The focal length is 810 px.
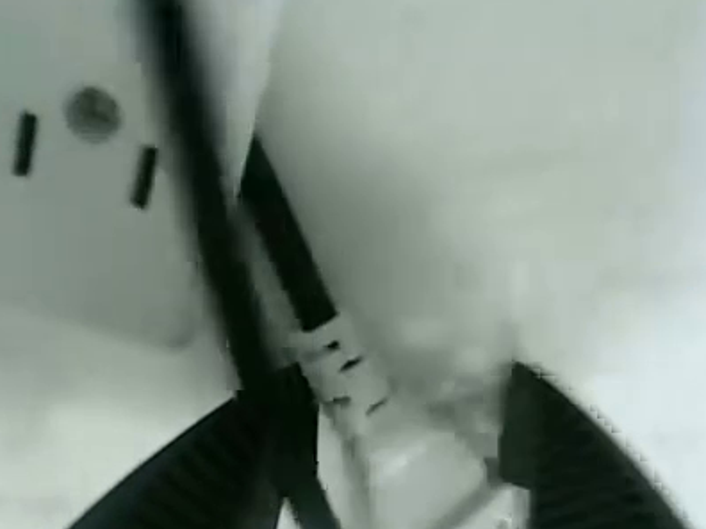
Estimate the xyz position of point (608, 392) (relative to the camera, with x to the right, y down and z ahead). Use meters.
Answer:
(0.039, 0.020, 0.125)

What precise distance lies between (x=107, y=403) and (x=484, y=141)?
63 millimetres

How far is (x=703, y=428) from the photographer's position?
5.10 inches

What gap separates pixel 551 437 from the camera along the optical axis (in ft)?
0.356

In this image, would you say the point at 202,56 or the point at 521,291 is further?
the point at 521,291

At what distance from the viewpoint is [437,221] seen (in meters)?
0.111

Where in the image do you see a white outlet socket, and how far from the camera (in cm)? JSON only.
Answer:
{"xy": [66, 168], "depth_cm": 9.9}

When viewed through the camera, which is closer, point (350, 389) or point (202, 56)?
point (202, 56)

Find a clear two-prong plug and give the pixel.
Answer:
(396,526)

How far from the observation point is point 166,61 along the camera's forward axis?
9.6 centimetres

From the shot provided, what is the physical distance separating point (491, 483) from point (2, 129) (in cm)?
8.1

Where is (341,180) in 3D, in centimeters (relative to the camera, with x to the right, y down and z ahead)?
(-0.2, -1.1, 10.7)

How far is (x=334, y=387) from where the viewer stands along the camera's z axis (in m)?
0.116

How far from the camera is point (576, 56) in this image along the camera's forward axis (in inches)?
4.17

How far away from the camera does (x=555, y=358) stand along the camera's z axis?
121mm

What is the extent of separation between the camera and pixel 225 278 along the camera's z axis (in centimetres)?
10.5

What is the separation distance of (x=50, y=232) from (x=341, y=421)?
48mm

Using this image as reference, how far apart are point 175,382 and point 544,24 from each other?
69 mm
